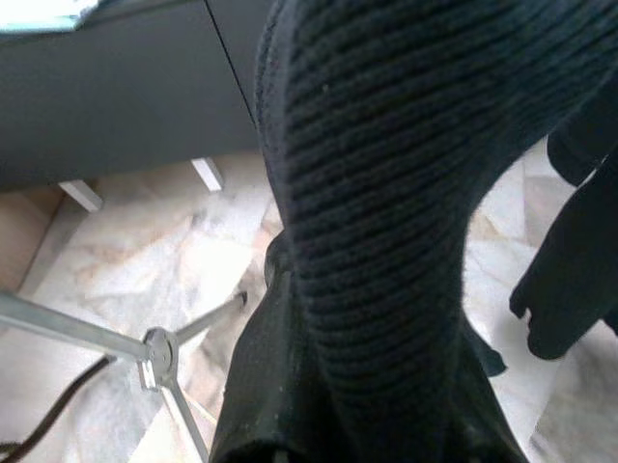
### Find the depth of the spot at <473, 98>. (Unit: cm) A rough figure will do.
around 6 centimetres

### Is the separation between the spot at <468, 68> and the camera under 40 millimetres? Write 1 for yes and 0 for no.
0

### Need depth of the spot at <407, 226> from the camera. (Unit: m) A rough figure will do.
around 0.06 metres

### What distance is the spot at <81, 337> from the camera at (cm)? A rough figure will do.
around 38 centimetres

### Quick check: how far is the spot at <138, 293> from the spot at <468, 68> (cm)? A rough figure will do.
around 97 centimetres

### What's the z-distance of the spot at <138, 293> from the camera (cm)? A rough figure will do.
around 91 centimetres

